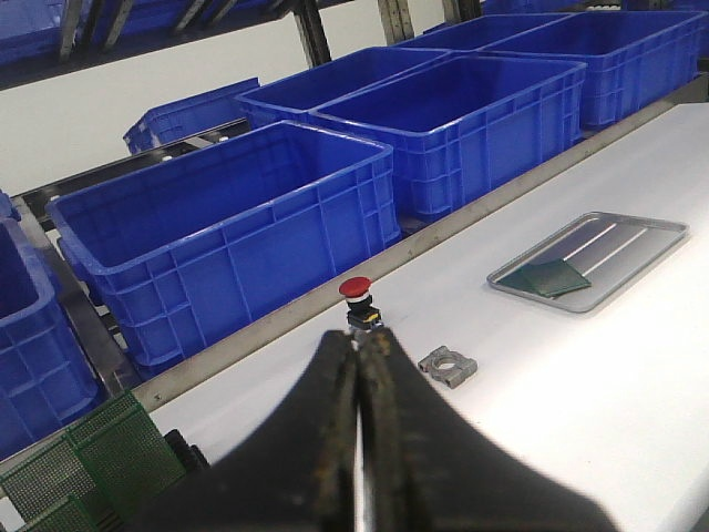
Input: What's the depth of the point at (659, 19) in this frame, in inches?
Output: 46.6 inches
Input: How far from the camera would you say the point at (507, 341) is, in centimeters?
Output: 59.5 centimeters
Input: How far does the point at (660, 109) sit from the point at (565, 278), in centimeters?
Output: 69.2 centimeters
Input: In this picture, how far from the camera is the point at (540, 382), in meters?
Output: 0.524 meters
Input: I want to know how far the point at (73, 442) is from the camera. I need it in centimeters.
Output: 47.2 centimeters
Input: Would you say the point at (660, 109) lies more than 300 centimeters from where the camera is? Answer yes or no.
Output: no
